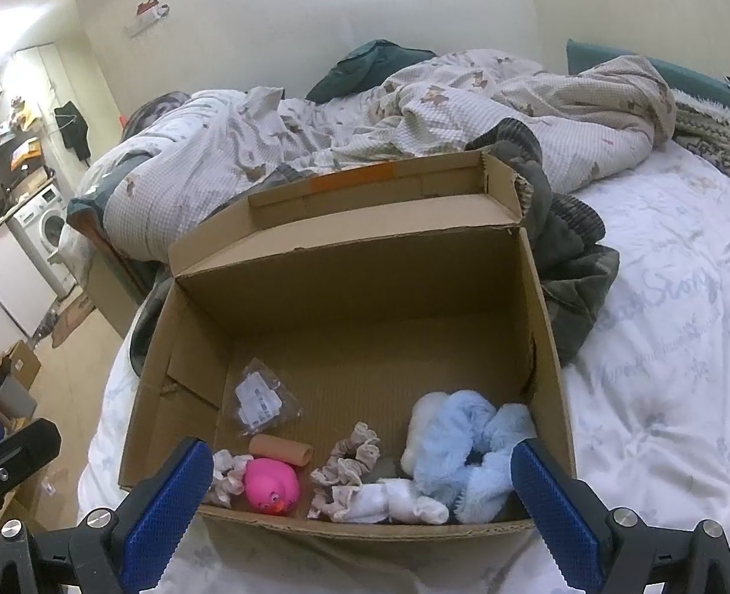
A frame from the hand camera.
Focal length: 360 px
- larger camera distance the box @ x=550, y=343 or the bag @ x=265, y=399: The bag
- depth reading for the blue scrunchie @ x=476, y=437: 21.0 cm
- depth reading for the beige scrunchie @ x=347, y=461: 23.3 cm
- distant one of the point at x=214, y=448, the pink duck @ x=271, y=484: The point at x=214, y=448
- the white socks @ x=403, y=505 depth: 20.5 cm
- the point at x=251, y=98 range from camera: 79.9 cm
